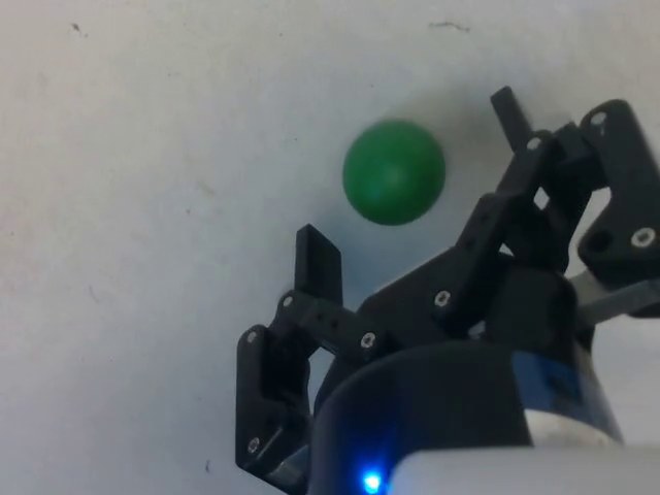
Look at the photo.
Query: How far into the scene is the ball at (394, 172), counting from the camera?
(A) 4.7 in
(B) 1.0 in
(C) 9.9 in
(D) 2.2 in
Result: C
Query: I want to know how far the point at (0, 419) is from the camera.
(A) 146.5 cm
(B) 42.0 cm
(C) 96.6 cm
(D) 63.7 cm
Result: B
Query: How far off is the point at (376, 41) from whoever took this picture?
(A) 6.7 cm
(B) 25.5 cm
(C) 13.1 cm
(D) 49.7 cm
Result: B
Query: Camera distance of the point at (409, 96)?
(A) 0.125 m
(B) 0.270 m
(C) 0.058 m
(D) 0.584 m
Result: B
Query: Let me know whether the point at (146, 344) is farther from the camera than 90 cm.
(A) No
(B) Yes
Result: A
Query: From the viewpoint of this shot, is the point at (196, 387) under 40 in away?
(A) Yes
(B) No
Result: A
